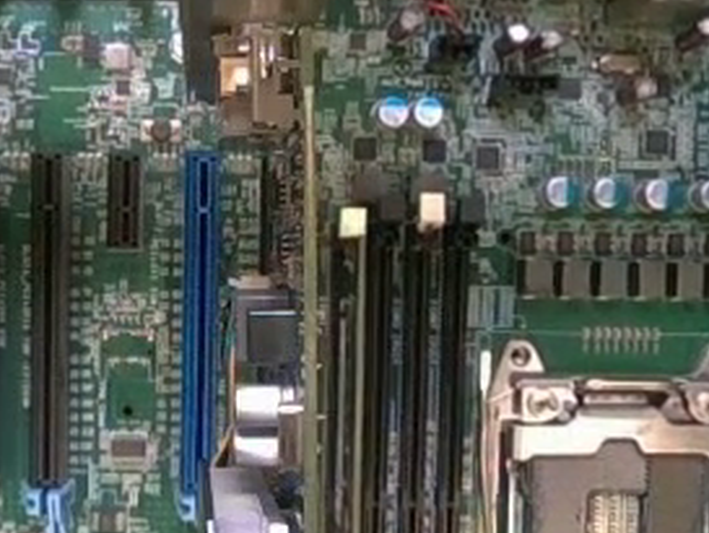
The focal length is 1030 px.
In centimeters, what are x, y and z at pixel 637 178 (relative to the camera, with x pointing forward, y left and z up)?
(29.5, -7.5, 2.3)

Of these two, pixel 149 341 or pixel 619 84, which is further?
pixel 619 84

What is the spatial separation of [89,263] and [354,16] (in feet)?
0.318

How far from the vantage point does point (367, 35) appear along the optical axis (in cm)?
28.2

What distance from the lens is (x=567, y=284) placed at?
28.6cm

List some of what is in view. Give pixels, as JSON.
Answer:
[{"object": "gpu", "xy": [263, 466]}]

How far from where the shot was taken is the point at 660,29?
0.969 feet

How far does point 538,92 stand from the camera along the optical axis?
28.5 centimetres

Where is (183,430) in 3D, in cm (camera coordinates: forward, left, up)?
(27.3, 4.6, -4.4)

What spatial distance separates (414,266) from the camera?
0.281 m

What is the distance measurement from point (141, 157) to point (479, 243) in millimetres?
94

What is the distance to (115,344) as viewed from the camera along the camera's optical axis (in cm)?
27.2

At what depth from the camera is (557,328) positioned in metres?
0.292

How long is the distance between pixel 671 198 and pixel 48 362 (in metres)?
0.174

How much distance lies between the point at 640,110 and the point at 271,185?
102 mm

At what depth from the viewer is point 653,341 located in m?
0.296
